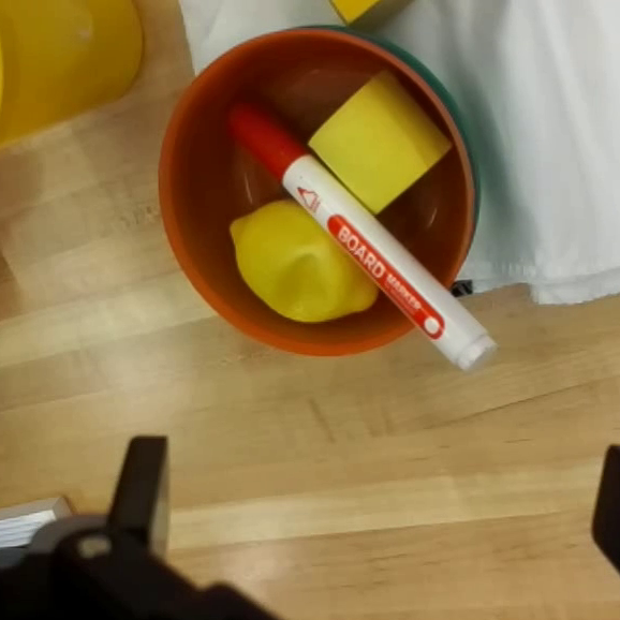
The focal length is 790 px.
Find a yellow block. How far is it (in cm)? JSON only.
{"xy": [380, 142], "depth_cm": 27.0}
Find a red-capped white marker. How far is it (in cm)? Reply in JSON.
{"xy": [363, 240], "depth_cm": 27.7}
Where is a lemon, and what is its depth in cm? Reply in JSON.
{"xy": [298, 265], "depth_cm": 29.7}
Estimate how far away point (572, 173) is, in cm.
29.7
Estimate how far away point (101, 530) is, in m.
0.12
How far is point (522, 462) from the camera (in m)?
0.37
